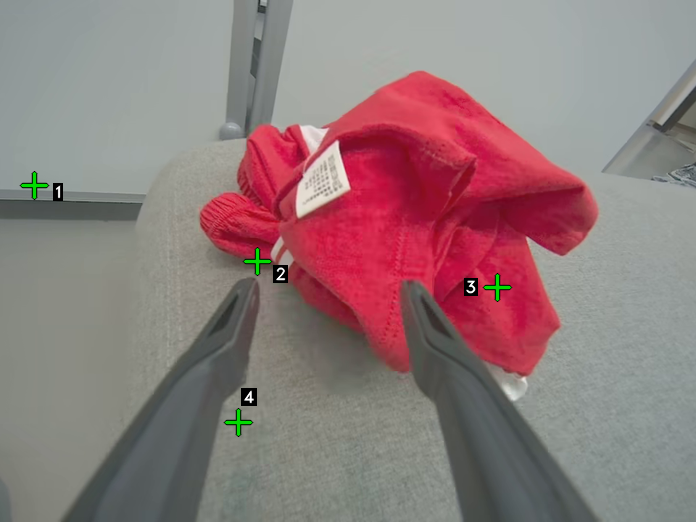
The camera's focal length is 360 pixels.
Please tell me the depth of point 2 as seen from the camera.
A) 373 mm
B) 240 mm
B) 240 mm
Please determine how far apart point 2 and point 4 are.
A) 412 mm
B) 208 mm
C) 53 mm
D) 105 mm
D) 105 mm
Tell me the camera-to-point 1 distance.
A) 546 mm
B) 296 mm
A) 546 mm
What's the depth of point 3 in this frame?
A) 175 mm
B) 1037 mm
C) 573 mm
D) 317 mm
A) 175 mm
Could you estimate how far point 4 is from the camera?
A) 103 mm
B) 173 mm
B) 173 mm
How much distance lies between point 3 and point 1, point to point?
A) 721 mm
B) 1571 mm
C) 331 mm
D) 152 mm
A) 721 mm
